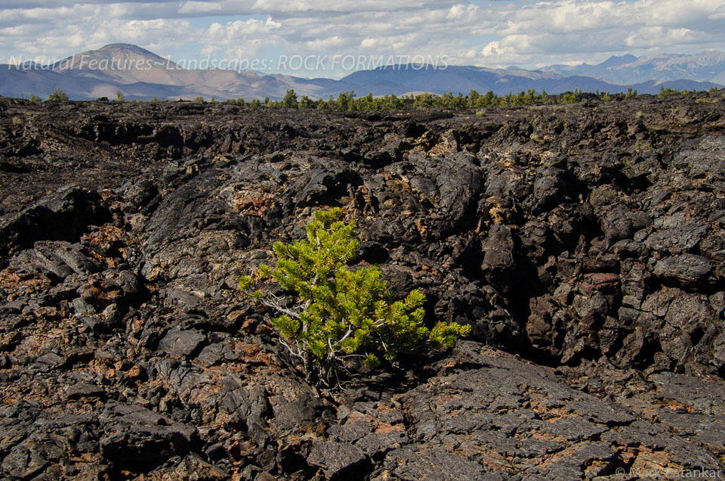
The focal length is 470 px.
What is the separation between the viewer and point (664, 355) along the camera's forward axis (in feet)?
59.1

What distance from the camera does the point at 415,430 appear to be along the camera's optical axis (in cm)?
1198

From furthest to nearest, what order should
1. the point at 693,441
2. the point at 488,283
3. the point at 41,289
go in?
the point at 488,283 → the point at 41,289 → the point at 693,441

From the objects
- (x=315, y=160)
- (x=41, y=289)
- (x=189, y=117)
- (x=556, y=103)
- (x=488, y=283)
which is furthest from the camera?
(x=556, y=103)

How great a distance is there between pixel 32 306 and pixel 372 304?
1160cm

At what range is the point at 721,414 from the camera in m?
13.0

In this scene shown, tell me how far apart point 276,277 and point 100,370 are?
5764 millimetres

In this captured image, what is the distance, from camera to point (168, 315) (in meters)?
16.5

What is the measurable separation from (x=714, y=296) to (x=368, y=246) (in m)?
13.5

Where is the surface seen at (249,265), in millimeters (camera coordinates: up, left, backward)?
(-1024, 4571, -19141)

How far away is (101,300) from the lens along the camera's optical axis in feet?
55.7

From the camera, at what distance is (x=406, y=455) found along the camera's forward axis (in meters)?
11.0

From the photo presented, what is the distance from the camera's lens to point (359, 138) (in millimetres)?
38562

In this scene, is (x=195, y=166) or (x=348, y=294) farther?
(x=195, y=166)

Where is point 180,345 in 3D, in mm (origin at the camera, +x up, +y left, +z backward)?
(-3227, 5627, -14586)

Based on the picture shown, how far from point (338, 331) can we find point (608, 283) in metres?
13.0

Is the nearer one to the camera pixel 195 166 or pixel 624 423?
pixel 624 423

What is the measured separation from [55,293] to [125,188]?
10.3 metres

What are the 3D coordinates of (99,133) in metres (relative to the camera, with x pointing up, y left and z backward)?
(8.79, 21.66, -38.91)

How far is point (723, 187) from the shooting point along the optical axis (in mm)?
21688

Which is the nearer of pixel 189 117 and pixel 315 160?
pixel 315 160

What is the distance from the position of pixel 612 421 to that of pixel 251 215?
1662cm

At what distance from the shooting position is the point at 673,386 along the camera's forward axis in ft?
50.7
